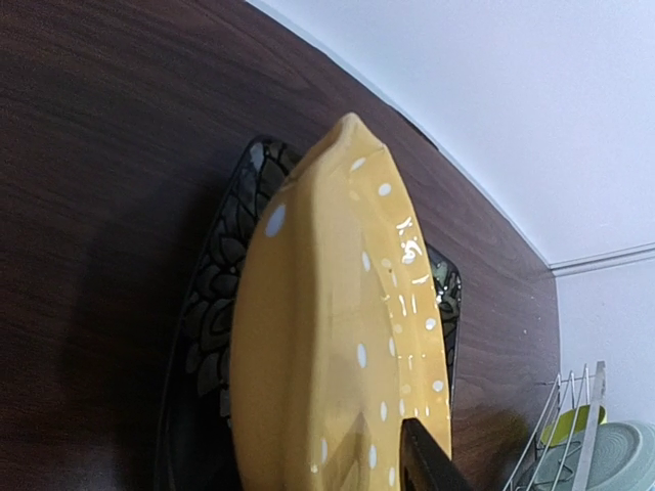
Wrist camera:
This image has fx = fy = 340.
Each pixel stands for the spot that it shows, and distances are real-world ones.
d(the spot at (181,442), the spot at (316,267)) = 8.7 centimeters
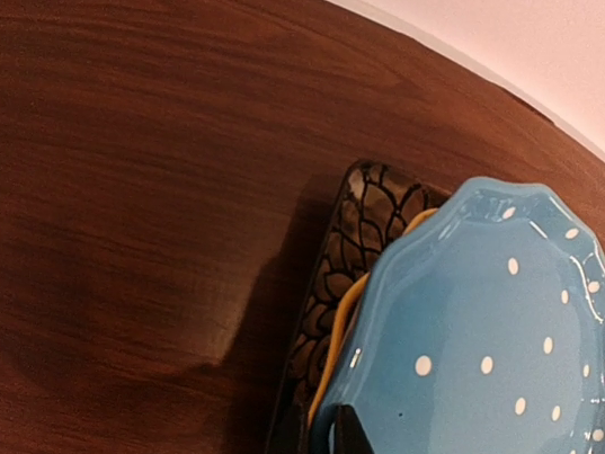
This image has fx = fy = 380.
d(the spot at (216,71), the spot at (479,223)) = 13.8 centimeters
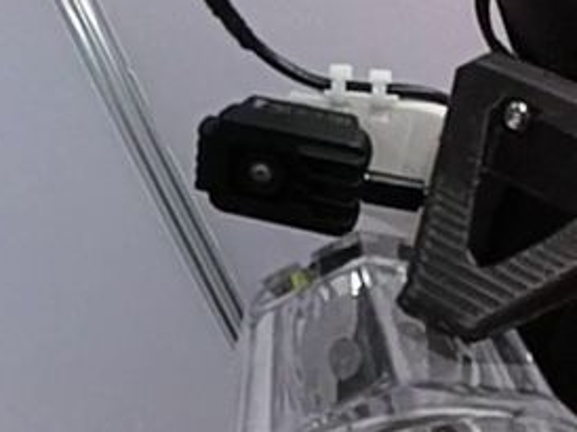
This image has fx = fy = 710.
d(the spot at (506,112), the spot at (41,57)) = 73.4 centimeters
